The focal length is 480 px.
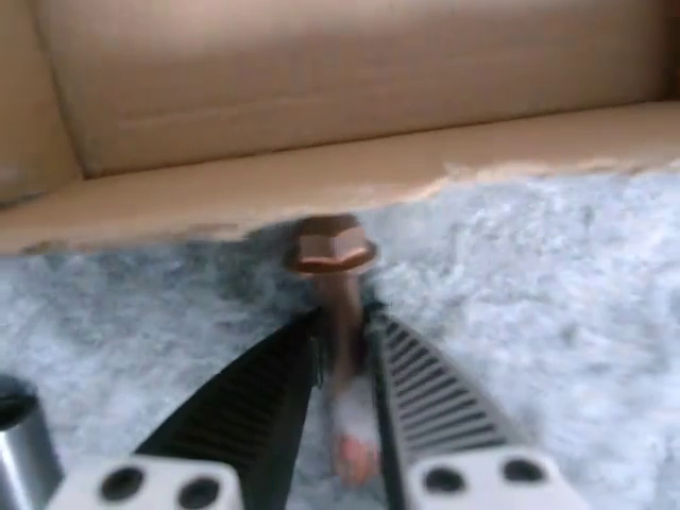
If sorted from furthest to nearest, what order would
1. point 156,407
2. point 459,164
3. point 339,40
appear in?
point 156,407
point 339,40
point 459,164

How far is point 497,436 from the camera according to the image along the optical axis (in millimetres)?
83

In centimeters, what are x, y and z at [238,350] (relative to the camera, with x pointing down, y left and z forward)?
(2.4, 2.6, 12.2)

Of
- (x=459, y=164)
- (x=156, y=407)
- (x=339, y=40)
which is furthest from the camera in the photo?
(x=156, y=407)

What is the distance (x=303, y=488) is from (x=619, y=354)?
9.3 centimetres

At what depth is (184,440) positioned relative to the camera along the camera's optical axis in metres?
0.085

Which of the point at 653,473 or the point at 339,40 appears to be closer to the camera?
the point at 339,40

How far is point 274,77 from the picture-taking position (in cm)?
10.1

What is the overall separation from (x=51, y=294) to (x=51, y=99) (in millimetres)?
46

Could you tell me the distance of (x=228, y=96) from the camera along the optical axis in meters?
0.102

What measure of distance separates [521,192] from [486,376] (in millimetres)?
49

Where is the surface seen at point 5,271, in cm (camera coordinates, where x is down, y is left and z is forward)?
(0.4, 7.9, 11.4)

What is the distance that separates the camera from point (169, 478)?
0.073m

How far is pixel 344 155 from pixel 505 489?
6.0cm

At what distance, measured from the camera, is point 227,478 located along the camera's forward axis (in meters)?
0.074

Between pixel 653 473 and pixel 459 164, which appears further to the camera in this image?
pixel 653 473

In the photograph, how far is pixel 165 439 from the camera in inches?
3.32

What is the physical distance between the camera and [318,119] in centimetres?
10.4

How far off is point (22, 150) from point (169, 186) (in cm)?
2.9

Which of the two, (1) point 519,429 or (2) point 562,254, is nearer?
(1) point 519,429

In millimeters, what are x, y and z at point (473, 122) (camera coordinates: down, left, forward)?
(-29, -29, 105)

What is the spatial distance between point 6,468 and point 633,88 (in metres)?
0.168

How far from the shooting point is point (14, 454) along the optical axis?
0.372ft
